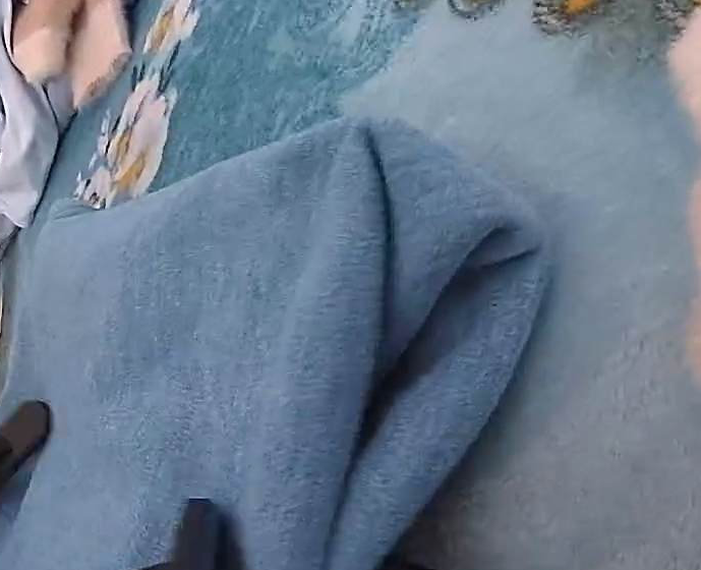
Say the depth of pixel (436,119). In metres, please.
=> 0.13 metres.
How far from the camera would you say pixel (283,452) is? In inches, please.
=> 4 inches.
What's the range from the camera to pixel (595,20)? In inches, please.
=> 4 inches.
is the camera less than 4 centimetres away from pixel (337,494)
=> Nope.
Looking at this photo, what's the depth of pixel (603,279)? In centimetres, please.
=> 9 centimetres.
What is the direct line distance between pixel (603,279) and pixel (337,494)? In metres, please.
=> 0.05 metres.
